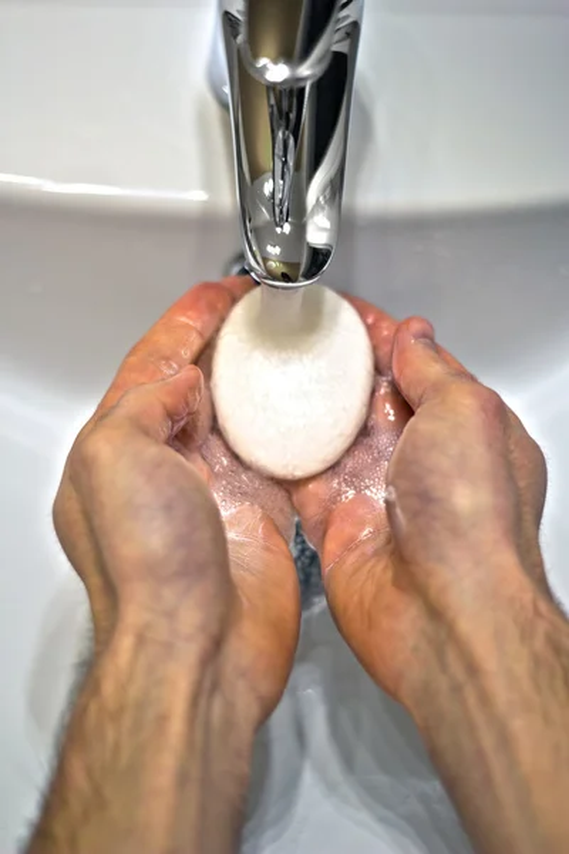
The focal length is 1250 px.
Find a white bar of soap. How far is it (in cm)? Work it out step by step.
Position in the image: (292, 379)
Edges: (283, 478), (300, 289)
Apparent size = √((300 − 283)² + (478 − 289)²) = 190 px
True size ≈ 8.0 cm
Distance from the camera = focal length × true size ÷ apparent size = 1250 × 8.0 ÷ 190 = 52.6 cm
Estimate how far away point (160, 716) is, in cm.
45.6
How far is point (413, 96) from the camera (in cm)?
50.2
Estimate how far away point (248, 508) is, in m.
0.56
